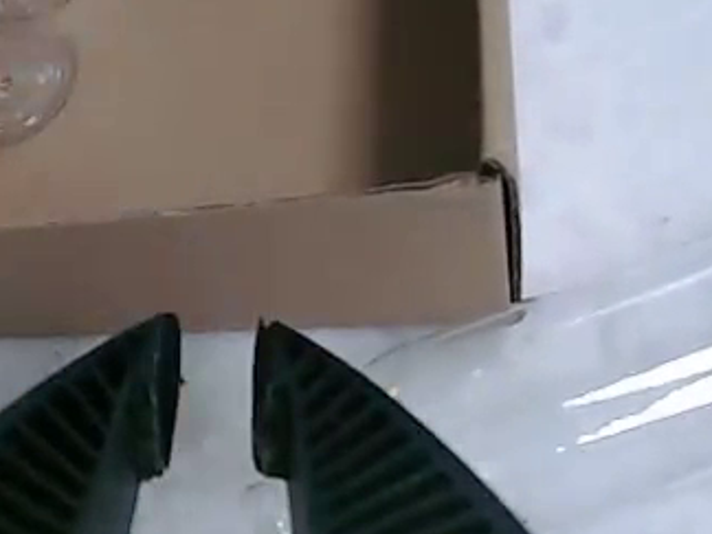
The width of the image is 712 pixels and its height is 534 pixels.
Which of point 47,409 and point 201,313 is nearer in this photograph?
point 47,409

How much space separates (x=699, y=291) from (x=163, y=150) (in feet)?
0.42

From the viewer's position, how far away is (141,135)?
0.818 ft

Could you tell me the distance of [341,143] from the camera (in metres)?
0.24

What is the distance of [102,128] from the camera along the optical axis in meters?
0.25

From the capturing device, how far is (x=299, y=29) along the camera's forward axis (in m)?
0.26

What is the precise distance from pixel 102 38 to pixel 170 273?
108 mm

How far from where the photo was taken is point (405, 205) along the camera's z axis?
0.17 metres

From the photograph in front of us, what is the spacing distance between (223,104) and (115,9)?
5.2 centimetres

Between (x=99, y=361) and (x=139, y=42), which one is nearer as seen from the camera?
(x=99, y=361)

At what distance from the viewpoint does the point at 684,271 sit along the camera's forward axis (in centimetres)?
20.7

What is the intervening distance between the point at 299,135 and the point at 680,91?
0.09 meters

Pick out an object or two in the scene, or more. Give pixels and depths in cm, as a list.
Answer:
- box floor (271, 25): 26.1 cm

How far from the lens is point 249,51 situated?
0.26 metres

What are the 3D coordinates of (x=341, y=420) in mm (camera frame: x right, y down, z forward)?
(-2, 18, 120)

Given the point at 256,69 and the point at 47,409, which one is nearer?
the point at 47,409

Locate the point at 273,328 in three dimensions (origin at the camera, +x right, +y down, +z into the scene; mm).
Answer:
(-12, 9, 143)

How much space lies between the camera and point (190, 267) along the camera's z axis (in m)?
0.19
